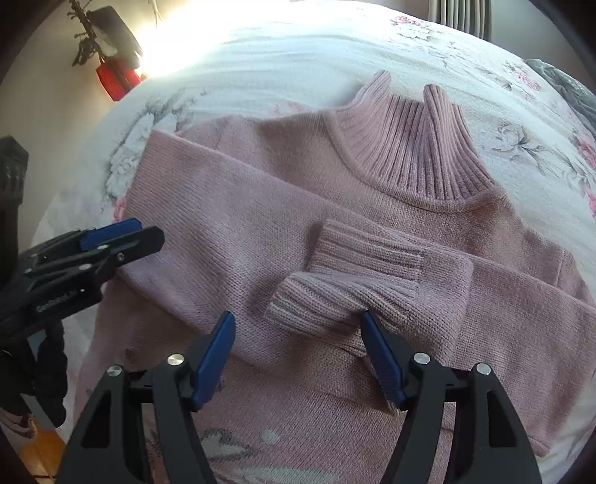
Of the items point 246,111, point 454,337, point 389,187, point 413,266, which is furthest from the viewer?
point 246,111

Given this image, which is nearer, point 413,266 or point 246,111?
point 413,266

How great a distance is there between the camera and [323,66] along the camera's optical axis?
0.693 feet

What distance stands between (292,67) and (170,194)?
218mm

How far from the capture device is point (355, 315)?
0.112 m

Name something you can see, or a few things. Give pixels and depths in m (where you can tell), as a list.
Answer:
- pink knit turtleneck sweater [298, 201]: 0.150 m
- red bag [115, 80]

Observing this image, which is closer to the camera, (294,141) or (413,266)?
(413,266)

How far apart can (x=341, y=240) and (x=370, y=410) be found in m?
0.113

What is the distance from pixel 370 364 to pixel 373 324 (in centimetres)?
3.3

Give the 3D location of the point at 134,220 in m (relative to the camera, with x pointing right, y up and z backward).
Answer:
(-0.128, 0.026, -0.143)

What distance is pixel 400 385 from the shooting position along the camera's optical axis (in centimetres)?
6.2

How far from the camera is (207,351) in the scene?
8.1 centimetres

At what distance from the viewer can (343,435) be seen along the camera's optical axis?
113 mm

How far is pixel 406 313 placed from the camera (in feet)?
0.347

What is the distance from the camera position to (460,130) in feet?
0.499

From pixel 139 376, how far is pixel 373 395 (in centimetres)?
11.7

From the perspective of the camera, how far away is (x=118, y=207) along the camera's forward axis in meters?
0.192

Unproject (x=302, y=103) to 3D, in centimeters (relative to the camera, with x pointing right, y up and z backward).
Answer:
(0.4, 14.5, -18.7)
